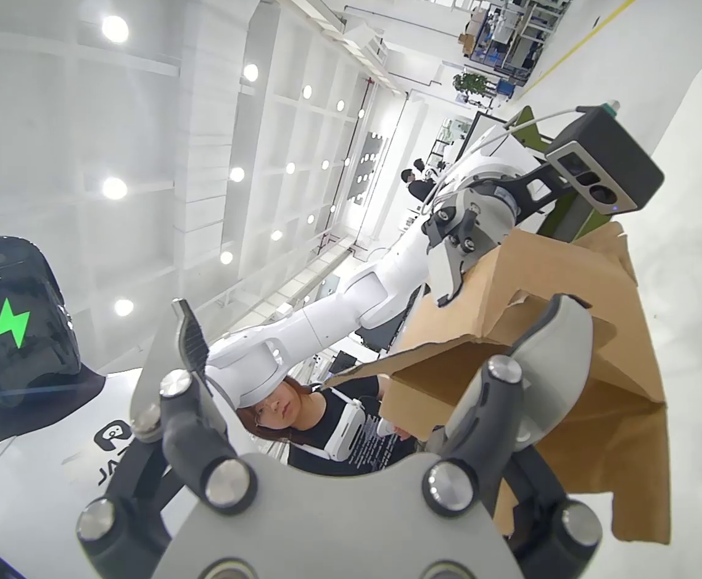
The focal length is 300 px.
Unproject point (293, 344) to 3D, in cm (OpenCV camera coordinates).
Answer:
(-10.3, 9.9, 53.5)

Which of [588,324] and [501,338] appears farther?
[501,338]

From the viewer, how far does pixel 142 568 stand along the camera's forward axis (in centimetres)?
5.6

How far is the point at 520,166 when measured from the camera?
285 millimetres

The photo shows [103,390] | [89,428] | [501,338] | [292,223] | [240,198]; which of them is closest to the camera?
[501,338]

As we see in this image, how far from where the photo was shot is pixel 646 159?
0.156 m

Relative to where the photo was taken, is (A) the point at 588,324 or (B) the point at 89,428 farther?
(B) the point at 89,428

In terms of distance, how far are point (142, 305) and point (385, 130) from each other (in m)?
4.964

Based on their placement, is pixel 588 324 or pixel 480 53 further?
pixel 480 53

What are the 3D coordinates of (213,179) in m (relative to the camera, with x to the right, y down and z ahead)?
(-1.963, -1.574, 4.118)

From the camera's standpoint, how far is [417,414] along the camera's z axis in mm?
198

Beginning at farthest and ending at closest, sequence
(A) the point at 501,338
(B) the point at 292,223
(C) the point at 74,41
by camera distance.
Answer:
(B) the point at 292,223 > (C) the point at 74,41 > (A) the point at 501,338

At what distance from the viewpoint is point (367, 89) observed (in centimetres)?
521.7

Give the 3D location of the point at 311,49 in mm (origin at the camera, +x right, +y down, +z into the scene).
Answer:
(-606, -3630, 4177)

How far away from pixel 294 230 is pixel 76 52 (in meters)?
3.869

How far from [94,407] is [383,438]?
2.445 ft

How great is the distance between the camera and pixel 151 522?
6.6cm

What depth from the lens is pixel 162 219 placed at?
393.4cm

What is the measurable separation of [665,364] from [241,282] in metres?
5.485

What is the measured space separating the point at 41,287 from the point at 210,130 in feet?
13.924

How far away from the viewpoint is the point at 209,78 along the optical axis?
345.6 centimetres

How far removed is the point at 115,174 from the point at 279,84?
2.495 m

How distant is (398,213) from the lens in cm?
567.1
